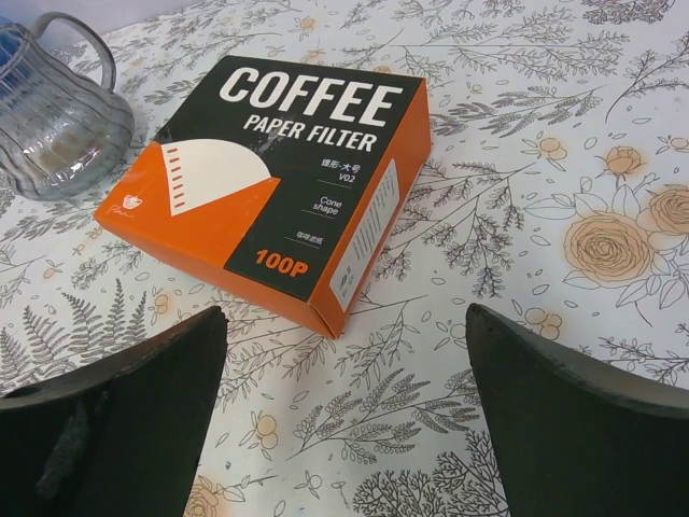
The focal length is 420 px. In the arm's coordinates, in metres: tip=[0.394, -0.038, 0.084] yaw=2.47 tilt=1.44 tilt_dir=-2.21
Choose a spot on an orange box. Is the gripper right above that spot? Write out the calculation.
Orange box: at (269, 191)
Where the gripper would land: (381, 376)
Offset right in the image ~ -0.038 m
Offset up in the image ~ 0.074 m
Image right, in the arm's axes = (cos(yaw), sin(yaw)) = (cos(2.47), sin(2.47)) = (-0.783, 0.622)
Image up, in the arm's axes = (-sin(yaw), cos(yaw)) = (-0.622, -0.783)
Move = offset right * image right + offset up * image up = -0.038 * (-0.783, 0.622) + 0.074 * (-0.622, -0.783) = (-0.016, -0.082) m
New position = tip + move = (0.394, -0.038) + (-0.016, -0.082) = (0.378, -0.120) m
Distance to move = sqrt((-0.016)**2 + (-0.082)**2) = 0.084 m
Lined up (within 0.02 m)? 0.084 >= 0.02, so no
